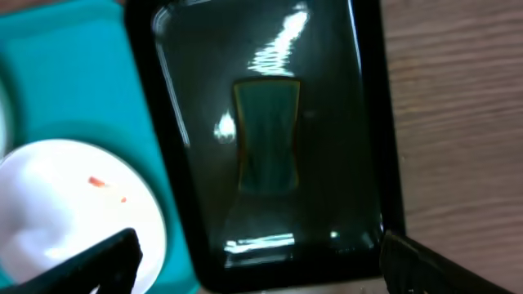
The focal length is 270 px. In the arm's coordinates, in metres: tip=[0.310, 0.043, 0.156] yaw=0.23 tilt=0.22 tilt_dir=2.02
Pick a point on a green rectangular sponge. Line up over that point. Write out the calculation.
Green rectangular sponge: pixel (265, 135)
Where the gripper would land: (268, 148)
Offset right in the image: about -0.002 m
Offset up in the image: about 0.012 m
Image right, in the arm's axes = (cos(yaw), sin(yaw)) = (cos(0.23), sin(0.23)) = (0.974, 0.228)
Image up, in the arm's axes = (-sin(yaw), cos(yaw)) = (-0.228, 0.974)
Move = offset right * image right + offset up * image up = -0.002 * (0.974, 0.228) + 0.012 * (-0.228, 0.974) = (-0.005, 0.011) m
Goal = tip + move = (0.310, 0.043) + (-0.005, 0.011) = (0.305, 0.054) m
Length of the move = sqrt((-0.005)^2 + 0.011^2) = 0.012 m
Lined up to begin with (within 0.02 m)? 0.012 < 0.02, so yes
